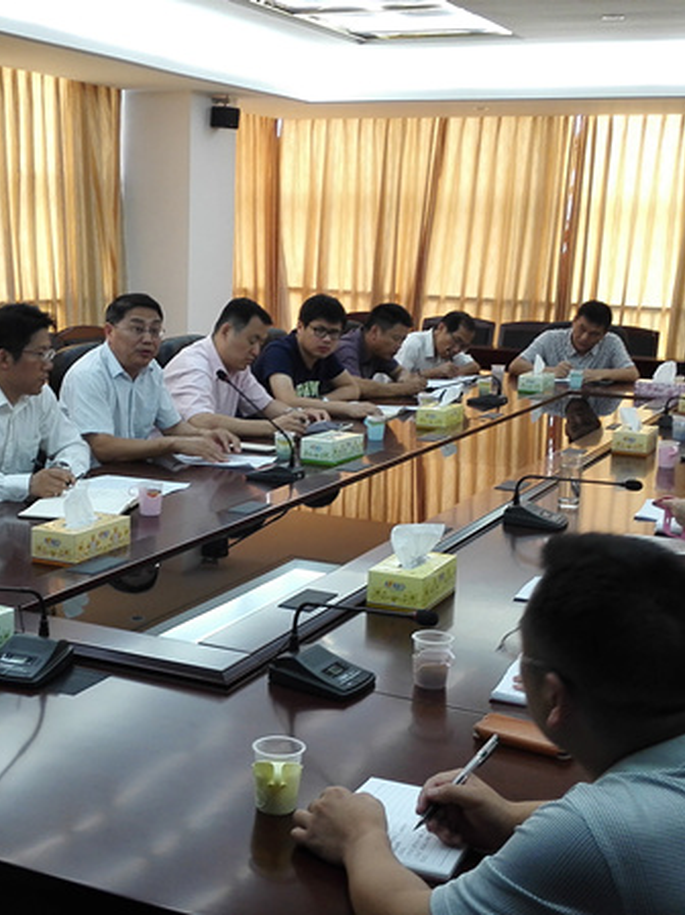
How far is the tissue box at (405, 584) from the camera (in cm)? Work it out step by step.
Opposite edges: (366, 584), (456, 579)
Physical size parallel to the image plane ≈ 18.1 cm
Size in the image = √((456 - 366)² + (584 - 579)²) = 90 px
Focal length ≈ 1210 px
Depth = focal length · physical size / size in the image = 1210 · 18.1 / 90 = 243.3 cm
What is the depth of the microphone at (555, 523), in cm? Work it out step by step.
Opposite edges: (512, 486), (641, 490)
Physical size parallel to the image plane ≈ 36.5 cm
Size in the image = √((641 - 512)² + (490 - 486)²) = 129 px
Depth = focal length · physical size / size in the image = 1210 · 36.5 / 129 = 342.4 cm
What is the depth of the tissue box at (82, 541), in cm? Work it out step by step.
Opposite edges: (29, 546), (131, 535)
Physical size parallel to the image plane ≈ 23.0 cm
Size in the image = √((131 - 29)² + (546 - 535)²) = 103 px
Depth = focal length · physical size / size in the image = 1210 · 23.0 / 103 = 270.2 cm
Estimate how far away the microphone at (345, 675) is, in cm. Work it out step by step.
Opposite edges: (292, 608), (438, 621)
Physical size parallel to the image plane ≈ 24.7 cm
Size in the image = √((438 - 292)² + (621 - 608)²) = 147 px
Depth = focal length · physical size / size in the image = 1210 · 24.7 / 147 = 203.3 cm
